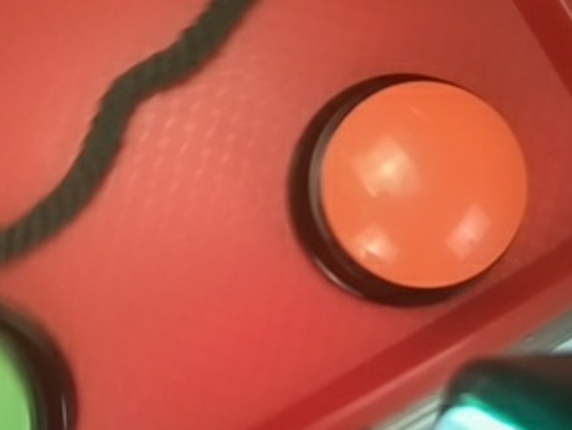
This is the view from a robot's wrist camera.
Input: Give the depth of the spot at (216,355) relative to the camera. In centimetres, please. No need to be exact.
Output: Looks like 25cm.
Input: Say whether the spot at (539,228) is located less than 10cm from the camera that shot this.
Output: no
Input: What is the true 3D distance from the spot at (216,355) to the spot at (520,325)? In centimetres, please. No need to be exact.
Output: Somewhere around 11cm.
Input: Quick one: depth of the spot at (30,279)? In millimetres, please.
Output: About 243mm.
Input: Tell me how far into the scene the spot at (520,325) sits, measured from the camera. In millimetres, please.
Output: 246mm from the camera.
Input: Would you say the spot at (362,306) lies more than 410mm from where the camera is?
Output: no
